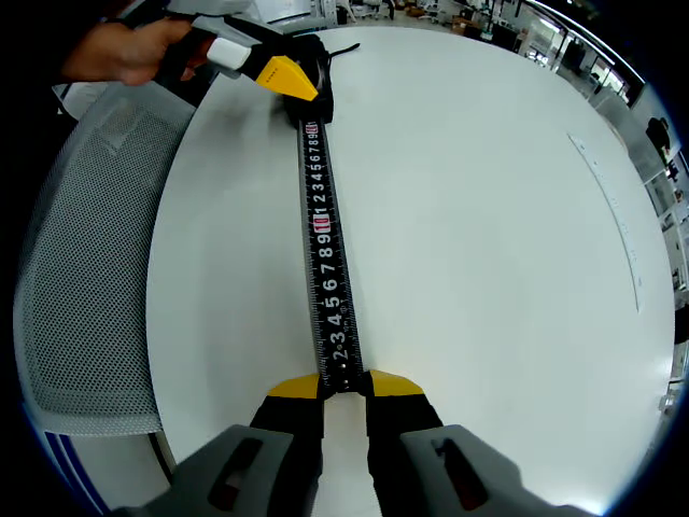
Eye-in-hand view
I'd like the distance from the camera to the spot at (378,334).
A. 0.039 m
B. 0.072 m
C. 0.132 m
C. 0.132 m
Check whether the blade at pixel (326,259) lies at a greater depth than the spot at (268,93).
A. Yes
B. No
B. No
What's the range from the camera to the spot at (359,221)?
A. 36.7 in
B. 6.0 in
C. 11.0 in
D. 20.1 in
B. 6.0 in
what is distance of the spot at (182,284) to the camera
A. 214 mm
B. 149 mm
B. 149 mm
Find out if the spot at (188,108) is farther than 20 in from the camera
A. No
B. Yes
A. No
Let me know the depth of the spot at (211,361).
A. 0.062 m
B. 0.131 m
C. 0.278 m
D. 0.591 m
B. 0.131 m
